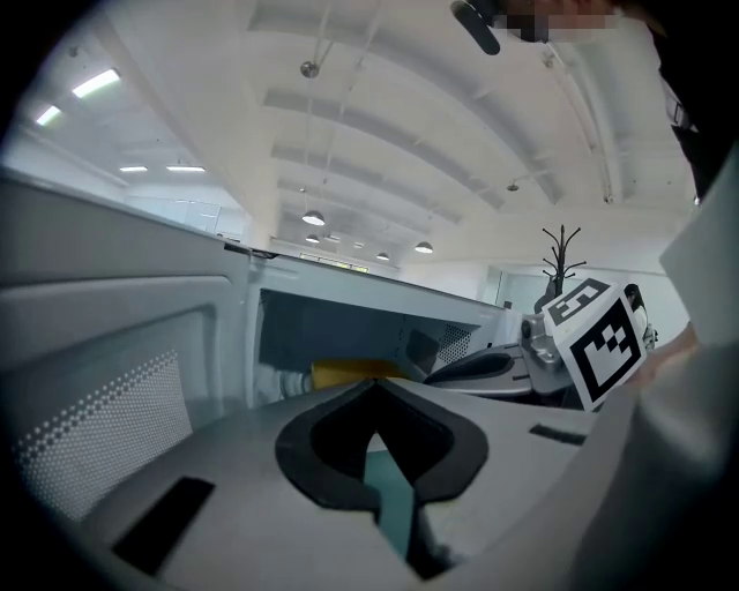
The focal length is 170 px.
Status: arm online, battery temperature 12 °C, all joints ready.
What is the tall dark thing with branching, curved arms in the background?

It looks like a coat stand.

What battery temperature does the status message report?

12 °C

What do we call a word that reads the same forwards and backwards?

It is called a palindrome.

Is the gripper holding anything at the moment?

No, it doesn't appear to be holding anything.

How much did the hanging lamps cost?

I can't tell from the photo.

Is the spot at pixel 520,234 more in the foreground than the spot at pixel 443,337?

No.

